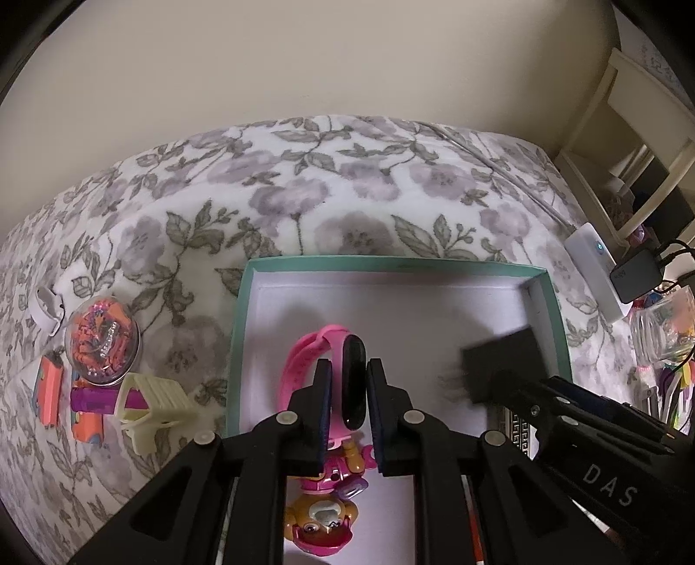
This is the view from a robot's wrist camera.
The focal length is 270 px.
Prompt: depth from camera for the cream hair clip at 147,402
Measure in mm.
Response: It's 109 millimeters away.

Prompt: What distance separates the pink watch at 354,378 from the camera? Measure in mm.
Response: I'd say 108 millimeters.

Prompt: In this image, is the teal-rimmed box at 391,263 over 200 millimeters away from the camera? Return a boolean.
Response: false

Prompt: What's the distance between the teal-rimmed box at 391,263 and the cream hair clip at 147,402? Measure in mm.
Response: They're about 173 millimeters apart.

